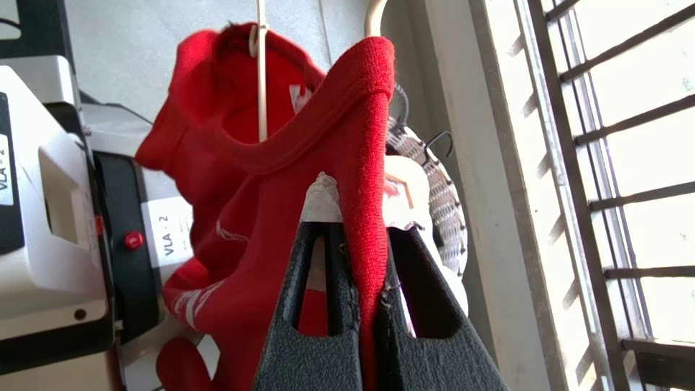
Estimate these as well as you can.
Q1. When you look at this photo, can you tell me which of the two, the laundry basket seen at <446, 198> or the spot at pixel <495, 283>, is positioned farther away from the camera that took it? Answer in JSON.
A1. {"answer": "spot at pixel <495, 283>"}

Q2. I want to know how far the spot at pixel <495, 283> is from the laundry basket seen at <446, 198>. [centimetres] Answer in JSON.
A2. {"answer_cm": 34.0}

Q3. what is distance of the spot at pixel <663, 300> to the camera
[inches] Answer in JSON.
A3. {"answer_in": 34.2}

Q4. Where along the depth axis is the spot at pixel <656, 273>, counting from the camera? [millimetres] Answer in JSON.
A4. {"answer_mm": 808}

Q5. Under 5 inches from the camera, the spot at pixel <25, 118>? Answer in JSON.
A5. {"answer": false}

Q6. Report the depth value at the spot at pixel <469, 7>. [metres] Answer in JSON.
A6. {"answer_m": 1.032}

